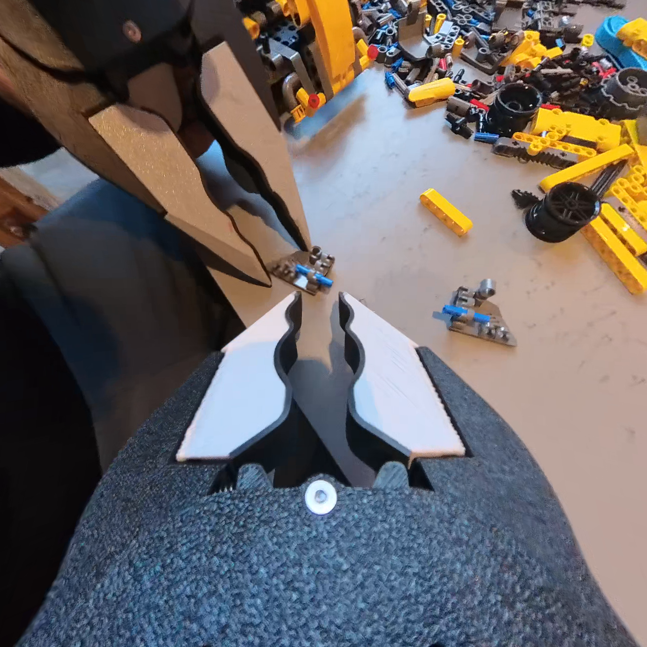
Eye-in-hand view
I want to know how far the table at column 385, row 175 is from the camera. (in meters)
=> I'd say 0.198 m.
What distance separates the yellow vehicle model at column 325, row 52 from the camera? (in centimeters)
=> 17.6 cm or so.
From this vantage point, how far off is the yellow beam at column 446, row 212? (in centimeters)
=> The yellow beam at column 446, row 212 sits about 17.8 cm away.
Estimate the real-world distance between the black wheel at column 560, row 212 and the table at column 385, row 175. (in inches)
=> Straight line: 4.4 in.
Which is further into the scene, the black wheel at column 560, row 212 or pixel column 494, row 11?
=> Pixel column 494, row 11, I'd say.
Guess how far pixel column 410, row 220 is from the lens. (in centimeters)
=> Around 18.5 cm.
